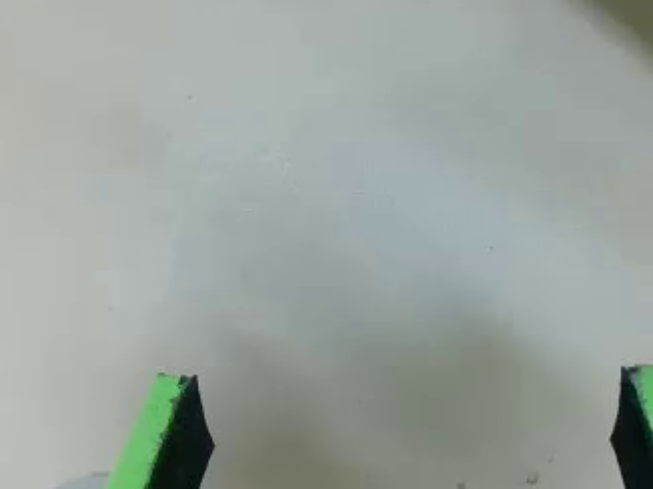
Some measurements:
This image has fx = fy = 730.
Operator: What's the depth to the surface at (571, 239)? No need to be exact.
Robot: 0.25 metres
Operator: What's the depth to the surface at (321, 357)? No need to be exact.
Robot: 0.25 metres
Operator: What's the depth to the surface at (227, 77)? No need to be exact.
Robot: 0.25 metres
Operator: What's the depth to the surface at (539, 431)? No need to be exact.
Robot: 0.25 metres
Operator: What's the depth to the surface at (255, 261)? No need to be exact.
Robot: 0.25 metres
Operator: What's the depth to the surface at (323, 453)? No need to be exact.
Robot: 0.25 metres
